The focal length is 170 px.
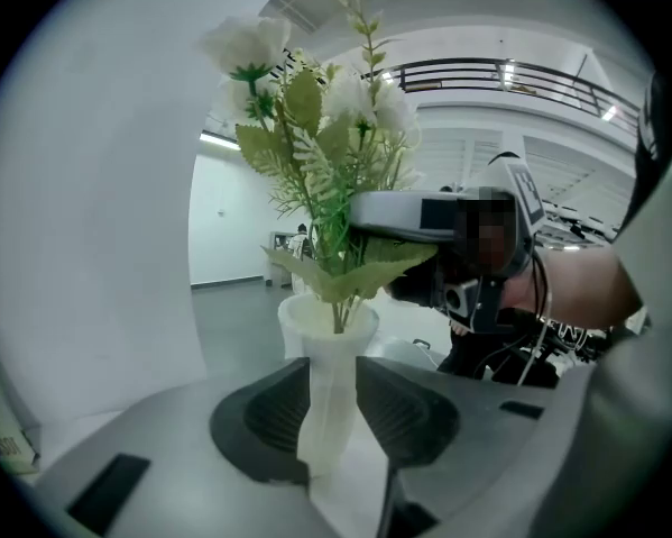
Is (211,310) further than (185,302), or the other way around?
(211,310)

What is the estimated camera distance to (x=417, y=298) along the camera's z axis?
169 millimetres

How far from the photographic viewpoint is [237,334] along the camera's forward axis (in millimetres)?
1558

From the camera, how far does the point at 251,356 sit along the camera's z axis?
129.8cm

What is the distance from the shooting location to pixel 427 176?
3.014 m

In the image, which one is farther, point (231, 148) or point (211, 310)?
point (231, 148)

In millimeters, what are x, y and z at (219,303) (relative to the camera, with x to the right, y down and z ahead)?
(-1691, 500, 2120)

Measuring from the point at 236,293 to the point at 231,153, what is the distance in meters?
2.479

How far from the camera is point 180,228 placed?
0.199 meters

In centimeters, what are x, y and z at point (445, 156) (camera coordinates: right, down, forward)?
(168.4, -172.6, 204.9)

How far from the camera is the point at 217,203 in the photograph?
96.05 inches

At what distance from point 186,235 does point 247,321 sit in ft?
6.354

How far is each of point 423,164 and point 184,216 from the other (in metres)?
3.492

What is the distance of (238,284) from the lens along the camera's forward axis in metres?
2.997

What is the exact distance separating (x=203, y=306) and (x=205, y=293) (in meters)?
0.507

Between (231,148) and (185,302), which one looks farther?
(231,148)

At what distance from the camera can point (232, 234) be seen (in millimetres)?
2773

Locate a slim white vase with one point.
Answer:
(329, 354)
